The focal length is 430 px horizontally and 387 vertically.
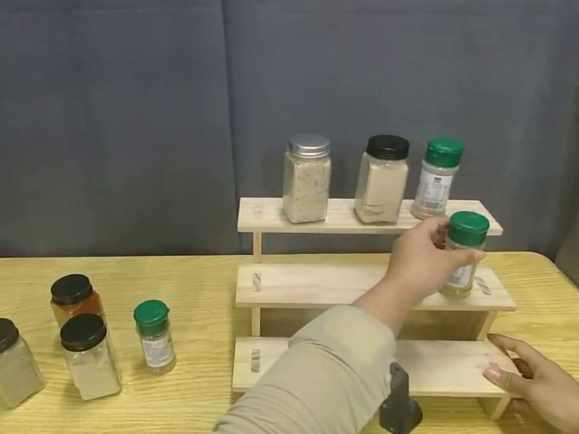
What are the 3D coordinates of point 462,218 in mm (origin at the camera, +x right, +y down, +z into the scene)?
(171, 1, 440)

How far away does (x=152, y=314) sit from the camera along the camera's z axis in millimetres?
456

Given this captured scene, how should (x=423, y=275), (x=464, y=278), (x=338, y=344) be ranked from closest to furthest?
1. (x=338, y=344)
2. (x=423, y=275)
3. (x=464, y=278)

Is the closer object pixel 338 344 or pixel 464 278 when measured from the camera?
pixel 338 344

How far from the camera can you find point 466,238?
43.9 centimetres

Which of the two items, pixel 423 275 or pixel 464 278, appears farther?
pixel 464 278

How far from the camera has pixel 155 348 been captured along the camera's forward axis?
477 mm

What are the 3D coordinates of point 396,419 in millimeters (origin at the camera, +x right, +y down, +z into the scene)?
(80, 167, 342)

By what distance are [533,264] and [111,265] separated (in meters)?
0.655

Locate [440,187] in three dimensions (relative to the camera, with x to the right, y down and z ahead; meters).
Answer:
(0.162, -0.035, 0.474)

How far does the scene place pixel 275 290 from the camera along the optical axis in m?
0.470

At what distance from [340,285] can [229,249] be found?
0.805 ft

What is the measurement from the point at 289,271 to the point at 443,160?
21.1cm

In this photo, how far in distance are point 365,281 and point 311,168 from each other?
0.489ft

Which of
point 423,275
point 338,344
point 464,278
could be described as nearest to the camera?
point 338,344

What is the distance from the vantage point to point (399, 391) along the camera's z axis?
33.6 cm

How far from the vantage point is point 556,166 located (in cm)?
66.1

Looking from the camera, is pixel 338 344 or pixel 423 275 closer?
pixel 338 344

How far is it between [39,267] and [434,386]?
56.4 centimetres

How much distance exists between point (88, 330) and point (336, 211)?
304 mm

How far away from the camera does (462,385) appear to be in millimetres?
462

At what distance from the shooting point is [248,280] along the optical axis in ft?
1.591

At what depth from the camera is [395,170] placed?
44.8 centimetres
